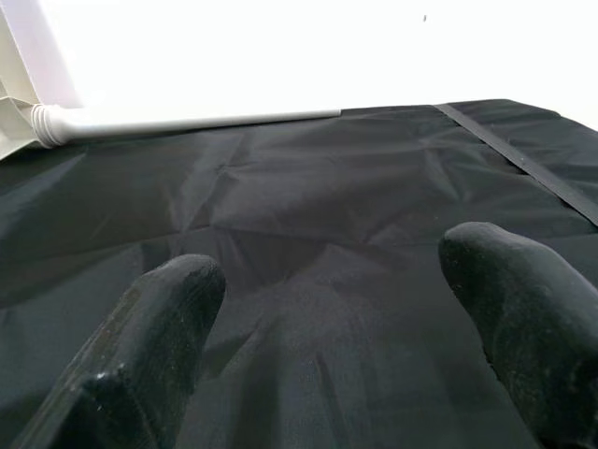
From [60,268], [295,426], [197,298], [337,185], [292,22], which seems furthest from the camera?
[292,22]

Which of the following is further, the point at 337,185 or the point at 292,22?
the point at 292,22

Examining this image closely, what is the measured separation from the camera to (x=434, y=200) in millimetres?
303

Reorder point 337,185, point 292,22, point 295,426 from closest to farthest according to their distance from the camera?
point 295,426 → point 337,185 → point 292,22

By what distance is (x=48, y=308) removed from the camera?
0.641ft

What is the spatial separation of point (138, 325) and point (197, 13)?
47.1 cm

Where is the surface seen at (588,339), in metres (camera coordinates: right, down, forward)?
(0.043, 0.018, 0.056)

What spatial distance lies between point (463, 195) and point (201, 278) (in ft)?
0.896

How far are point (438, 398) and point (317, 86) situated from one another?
415 millimetres

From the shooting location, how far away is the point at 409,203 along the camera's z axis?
0.979 feet

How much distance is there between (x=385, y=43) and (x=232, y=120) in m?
0.212

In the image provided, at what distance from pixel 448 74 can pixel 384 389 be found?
0.439 metres

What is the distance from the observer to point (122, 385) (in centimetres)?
5.8

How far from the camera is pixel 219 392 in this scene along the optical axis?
14.9cm

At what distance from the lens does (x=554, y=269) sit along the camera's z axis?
0.069 meters

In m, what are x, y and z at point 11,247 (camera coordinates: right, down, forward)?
(-0.188, 0.018, 0.246)

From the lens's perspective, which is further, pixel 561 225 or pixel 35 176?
pixel 35 176

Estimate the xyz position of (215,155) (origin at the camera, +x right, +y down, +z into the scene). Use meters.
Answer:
(-0.090, -0.069, 0.406)

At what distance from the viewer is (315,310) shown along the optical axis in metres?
0.188

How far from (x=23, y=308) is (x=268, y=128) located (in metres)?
0.331

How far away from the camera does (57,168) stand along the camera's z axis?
0.384 meters

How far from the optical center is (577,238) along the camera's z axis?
9.63 inches
